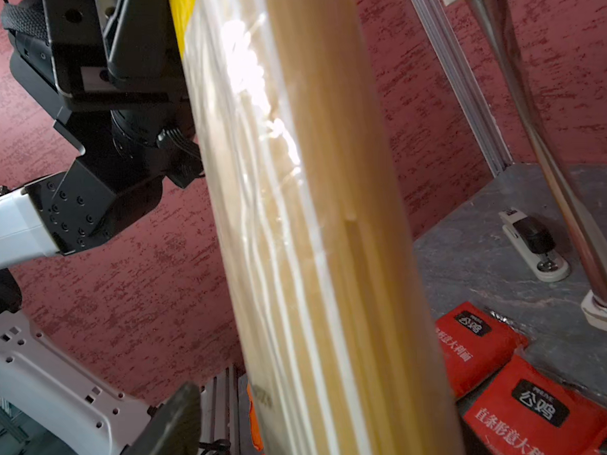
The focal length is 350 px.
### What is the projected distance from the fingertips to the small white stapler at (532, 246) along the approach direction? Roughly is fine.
30 centimeters forward.

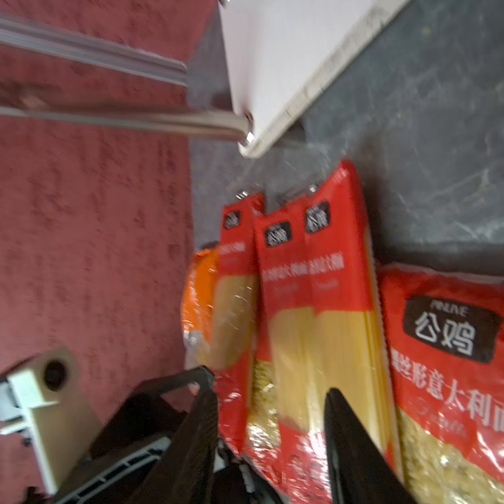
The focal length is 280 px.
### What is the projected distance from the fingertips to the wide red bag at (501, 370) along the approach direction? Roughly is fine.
3 centimeters forward.

